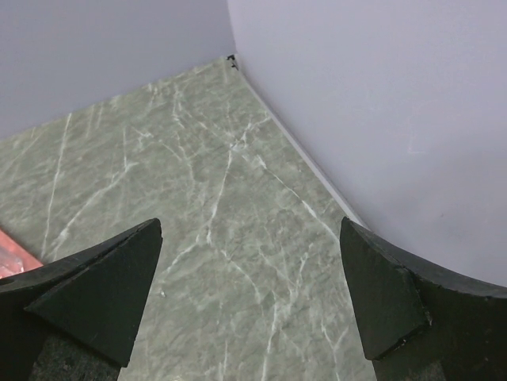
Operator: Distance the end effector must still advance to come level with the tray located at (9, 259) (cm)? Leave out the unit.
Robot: 11.4
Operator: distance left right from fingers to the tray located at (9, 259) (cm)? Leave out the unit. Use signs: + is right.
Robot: -34.3
